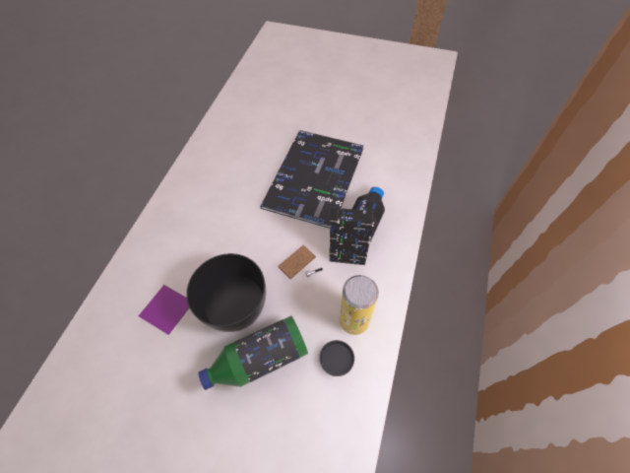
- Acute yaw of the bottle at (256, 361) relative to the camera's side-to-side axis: 26 deg
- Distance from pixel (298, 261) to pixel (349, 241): 11.9 cm
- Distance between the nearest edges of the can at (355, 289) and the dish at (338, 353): 1.8 cm
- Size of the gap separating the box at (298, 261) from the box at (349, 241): 2.6 cm
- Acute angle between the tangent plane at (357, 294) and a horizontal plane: 0 deg
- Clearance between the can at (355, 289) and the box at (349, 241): 8.3 cm
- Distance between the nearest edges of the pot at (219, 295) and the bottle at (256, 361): 1.8 cm
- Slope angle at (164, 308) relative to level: 0 deg
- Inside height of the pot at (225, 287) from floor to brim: 6.5 cm
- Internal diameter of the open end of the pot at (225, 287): 12.6 cm
